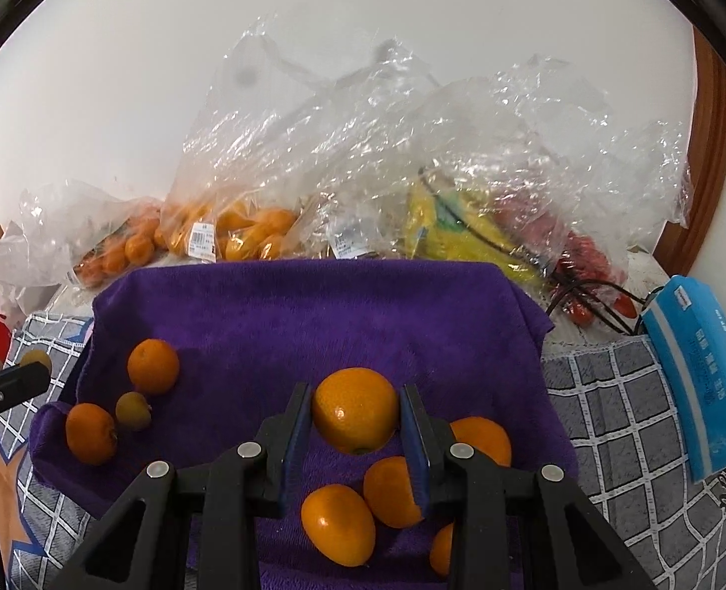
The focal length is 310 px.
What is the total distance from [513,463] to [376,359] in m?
0.107

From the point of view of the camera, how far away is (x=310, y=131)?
0.834 feet

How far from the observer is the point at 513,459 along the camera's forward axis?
0.128m

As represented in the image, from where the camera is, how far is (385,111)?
0.761 feet

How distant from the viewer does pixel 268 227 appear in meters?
0.278

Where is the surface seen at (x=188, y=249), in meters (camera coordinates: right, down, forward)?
(-0.187, -0.052, 0.292)

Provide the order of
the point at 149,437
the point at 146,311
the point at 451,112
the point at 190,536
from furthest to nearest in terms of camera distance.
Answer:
1. the point at 146,311
2. the point at 451,112
3. the point at 149,437
4. the point at 190,536

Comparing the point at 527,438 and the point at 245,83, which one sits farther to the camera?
the point at 245,83

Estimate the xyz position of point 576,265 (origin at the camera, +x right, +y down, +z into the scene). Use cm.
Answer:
(18.2, -2.8, 21.5)

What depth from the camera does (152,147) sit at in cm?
30.1

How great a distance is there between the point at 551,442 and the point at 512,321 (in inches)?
3.23

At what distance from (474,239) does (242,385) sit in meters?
0.201

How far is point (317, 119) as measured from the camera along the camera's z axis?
0.821ft

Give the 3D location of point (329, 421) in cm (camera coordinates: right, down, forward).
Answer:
(-1.2, 4.4, 10.1)

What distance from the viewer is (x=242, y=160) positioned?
0.266 metres

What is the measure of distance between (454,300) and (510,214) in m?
0.084

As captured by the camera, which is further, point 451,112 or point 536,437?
point 451,112

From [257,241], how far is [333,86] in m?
0.167

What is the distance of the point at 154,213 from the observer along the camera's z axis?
330 mm

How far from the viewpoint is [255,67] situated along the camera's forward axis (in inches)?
7.41

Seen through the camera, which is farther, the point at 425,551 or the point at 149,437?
the point at 149,437

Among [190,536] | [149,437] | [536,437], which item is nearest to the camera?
[190,536]

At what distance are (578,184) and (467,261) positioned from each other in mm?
107
